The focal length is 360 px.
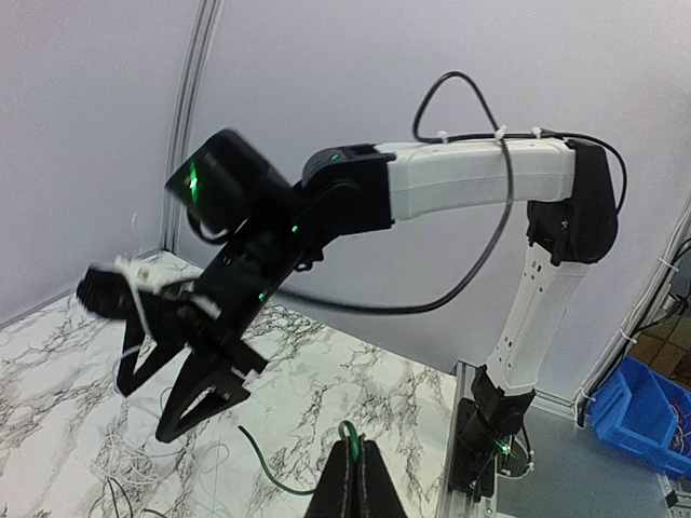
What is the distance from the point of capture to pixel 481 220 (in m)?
0.61

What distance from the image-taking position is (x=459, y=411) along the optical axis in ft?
1.86

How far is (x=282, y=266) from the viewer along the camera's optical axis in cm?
27.2

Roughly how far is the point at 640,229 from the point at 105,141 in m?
0.99

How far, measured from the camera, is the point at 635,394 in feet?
2.15

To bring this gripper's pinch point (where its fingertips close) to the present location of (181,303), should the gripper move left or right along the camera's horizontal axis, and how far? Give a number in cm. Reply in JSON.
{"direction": "left", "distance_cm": 11.9}

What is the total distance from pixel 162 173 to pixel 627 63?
95.2 centimetres

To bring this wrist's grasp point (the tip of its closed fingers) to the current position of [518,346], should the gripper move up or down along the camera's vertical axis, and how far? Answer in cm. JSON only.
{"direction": "down", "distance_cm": 4.2}

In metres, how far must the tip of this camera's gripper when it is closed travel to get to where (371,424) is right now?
0.45

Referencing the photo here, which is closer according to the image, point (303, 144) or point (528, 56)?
point (528, 56)

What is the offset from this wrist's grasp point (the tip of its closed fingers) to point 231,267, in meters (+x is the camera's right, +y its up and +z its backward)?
(-0.088, 0.053, -0.161)

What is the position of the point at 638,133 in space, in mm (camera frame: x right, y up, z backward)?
(489, 227, -461)

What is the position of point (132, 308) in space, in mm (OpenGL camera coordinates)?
(-159, -30, -230)

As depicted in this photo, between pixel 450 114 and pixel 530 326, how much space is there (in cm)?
37.3

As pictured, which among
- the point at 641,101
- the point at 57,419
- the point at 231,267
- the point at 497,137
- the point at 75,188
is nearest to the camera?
the point at 231,267

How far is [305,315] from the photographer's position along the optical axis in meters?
0.72

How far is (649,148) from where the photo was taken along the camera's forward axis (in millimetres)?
461

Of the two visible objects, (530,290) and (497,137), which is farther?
(530,290)

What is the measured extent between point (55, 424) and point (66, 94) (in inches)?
19.43

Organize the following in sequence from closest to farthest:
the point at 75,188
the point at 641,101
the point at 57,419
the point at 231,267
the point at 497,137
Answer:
the point at 231,267 < the point at 497,137 < the point at 57,419 < the point at 641,101 < the point at 75,188

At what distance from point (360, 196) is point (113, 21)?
1.884 feet

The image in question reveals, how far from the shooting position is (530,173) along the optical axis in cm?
28.4

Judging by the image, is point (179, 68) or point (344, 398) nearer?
point (344, 398)

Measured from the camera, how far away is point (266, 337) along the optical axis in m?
0.62

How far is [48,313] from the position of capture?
0.47 meters

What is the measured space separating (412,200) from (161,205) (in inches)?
27.63

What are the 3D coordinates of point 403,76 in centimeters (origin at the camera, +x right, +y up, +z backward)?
(8.7, 32.6, -56.2)
